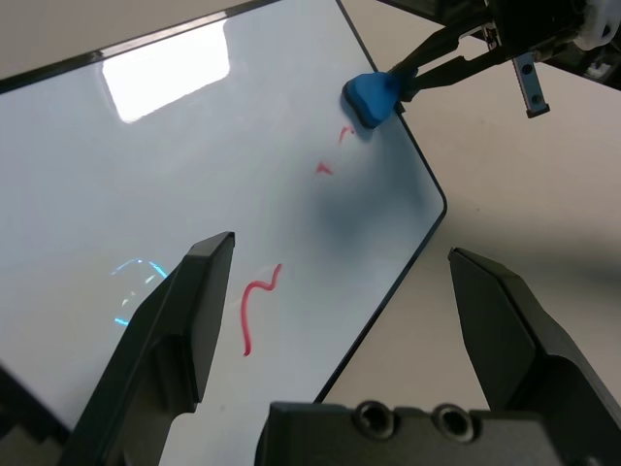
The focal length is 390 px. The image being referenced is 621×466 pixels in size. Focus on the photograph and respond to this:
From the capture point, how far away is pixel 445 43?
273 millimetres

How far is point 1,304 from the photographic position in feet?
0.517

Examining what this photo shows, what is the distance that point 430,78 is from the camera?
0.954 ft

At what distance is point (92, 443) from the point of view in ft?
0.191

